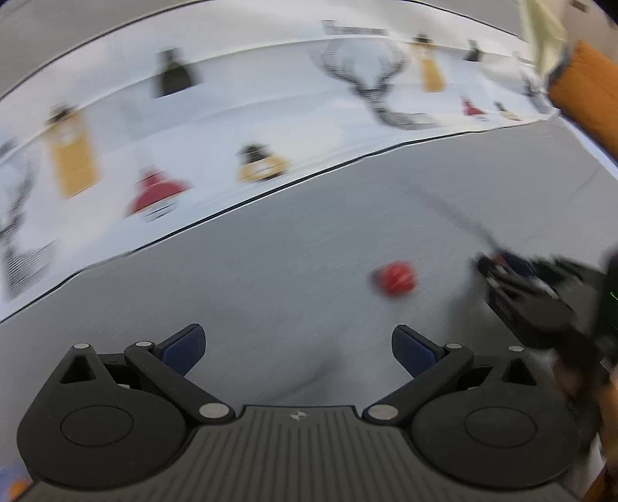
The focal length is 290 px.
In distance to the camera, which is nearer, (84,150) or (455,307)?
(455,307)

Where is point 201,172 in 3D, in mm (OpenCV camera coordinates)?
(-122, -103, 325)

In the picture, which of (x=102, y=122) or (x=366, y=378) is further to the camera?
(x=102, y=122)

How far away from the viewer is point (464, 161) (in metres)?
0.355

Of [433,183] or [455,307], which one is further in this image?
[433,183]

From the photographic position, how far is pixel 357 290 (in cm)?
23.9

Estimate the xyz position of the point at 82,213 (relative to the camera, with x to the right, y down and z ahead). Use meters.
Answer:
(-0.277, -0.055, 0.284)

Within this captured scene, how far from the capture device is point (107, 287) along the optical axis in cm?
24.3

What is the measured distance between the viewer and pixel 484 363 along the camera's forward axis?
0.259 ft

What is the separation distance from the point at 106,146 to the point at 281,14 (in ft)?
0.971

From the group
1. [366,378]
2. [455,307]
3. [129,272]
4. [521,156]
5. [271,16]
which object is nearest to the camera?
[366,378]

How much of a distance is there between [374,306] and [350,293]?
23 mm

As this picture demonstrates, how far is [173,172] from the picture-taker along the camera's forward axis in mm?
318

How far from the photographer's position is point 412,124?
15.91 inches

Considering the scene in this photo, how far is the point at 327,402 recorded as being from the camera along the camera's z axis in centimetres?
18.4

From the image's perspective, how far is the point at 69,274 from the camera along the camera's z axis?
25.1cm

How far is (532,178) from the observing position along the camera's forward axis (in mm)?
339

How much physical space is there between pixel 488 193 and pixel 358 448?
372 millimetres

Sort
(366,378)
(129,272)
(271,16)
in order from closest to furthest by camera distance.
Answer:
(366,378) → (129,272) → (271,16)

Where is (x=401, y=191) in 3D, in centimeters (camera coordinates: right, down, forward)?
(11.6, -7.6, 31.3)

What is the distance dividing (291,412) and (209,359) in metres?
0.165

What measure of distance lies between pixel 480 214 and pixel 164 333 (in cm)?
35.4

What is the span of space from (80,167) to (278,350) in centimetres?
33.2
